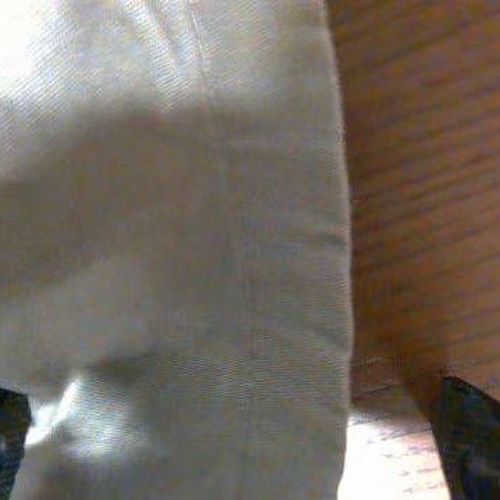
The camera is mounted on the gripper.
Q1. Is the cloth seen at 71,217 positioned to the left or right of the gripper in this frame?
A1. left

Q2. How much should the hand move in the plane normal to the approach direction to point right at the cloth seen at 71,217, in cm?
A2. left 3.2 and up 3.9

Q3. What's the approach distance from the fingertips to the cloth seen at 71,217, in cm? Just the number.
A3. 1.3

